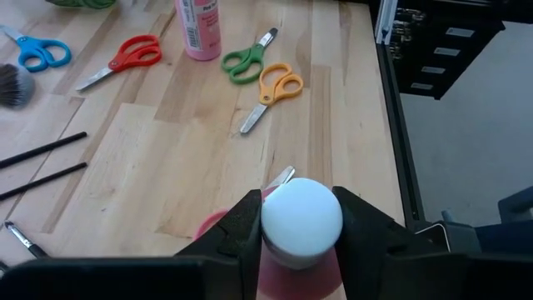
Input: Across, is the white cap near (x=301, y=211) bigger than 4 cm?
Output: no
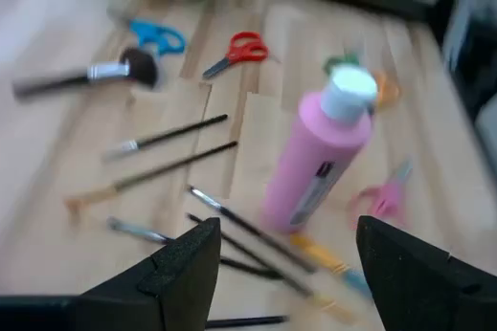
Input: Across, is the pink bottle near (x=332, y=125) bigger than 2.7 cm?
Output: yes
